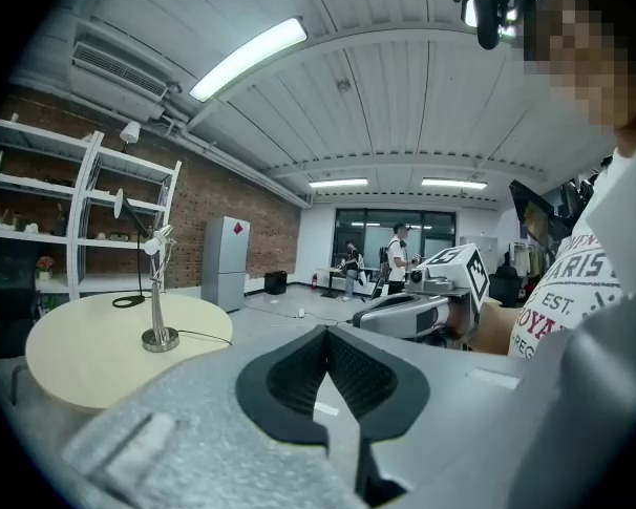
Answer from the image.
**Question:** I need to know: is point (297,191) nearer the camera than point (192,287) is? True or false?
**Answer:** false

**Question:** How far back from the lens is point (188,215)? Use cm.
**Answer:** 196 cm

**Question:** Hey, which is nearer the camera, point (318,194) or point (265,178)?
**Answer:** point (265,178)

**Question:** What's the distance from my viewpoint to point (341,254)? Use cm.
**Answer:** 463 cm

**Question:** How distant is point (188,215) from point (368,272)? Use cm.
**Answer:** 424 cm

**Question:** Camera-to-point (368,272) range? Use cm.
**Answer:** 430 cm

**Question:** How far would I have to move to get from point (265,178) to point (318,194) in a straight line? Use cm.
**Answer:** 207 cm

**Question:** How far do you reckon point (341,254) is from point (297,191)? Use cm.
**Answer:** 226 cm

